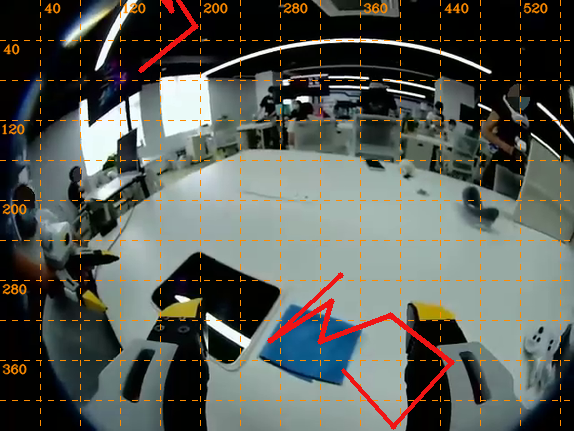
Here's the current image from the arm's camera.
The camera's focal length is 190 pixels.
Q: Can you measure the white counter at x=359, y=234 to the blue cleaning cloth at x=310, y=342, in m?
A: 0.27 meters
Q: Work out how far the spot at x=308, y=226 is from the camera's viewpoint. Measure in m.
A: 0.46 meters
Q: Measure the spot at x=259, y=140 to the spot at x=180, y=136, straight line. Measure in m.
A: 2.35 meters
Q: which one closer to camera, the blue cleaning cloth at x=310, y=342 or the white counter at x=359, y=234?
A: the blue cleaning cloth
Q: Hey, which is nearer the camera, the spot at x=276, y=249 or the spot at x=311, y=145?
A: the spot at x=276, y=249
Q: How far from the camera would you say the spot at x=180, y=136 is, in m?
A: 4.10 meters
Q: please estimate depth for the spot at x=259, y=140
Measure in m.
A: 4.23 meters
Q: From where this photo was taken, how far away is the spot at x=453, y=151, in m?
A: 1.74 meters
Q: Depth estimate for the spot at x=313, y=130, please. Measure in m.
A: 1.94 meters
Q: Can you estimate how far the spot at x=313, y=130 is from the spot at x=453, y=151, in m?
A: 1.87 meters
